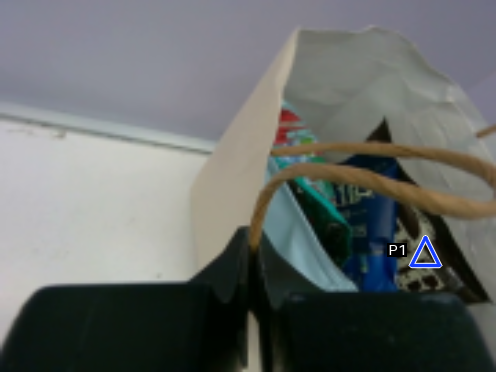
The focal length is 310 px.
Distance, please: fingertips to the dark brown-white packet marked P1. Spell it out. Twenty centimetres
